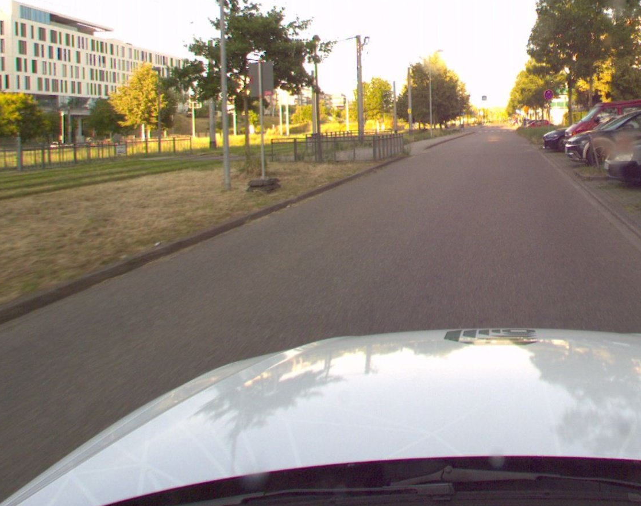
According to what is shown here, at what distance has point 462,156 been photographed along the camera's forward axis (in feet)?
71.0

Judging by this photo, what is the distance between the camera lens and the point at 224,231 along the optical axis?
9.30m

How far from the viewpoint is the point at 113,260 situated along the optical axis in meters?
7.36

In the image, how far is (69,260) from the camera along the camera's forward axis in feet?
24.2

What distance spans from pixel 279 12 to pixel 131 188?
5.91 m

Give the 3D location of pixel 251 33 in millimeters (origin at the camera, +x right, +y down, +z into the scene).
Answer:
(-1761, -5462, 14461)

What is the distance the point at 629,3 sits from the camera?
42.3 ft

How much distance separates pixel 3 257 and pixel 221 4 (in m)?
9.17

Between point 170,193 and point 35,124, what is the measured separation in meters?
73.4

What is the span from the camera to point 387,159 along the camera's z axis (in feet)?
69.0

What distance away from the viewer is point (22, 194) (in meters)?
14.0

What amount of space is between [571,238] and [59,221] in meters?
7.65

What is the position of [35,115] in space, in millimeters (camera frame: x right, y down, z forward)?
(-33276, -17286, 78527)

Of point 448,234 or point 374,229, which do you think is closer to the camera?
point 448,234

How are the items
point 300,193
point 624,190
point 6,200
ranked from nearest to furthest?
point 624,190 < point 300,193 < point 6,200

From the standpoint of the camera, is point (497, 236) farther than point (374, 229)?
No

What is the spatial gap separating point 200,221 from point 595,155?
29.4 ft

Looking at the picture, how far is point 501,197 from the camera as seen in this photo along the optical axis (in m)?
10.3

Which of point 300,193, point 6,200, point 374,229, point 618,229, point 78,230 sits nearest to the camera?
point 618,229

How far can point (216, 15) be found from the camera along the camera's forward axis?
1450 cm

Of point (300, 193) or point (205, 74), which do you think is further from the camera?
point (205, 74)

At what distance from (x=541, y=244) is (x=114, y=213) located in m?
7.21

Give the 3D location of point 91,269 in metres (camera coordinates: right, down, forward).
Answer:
(-2.26, 0.09, 6.96)
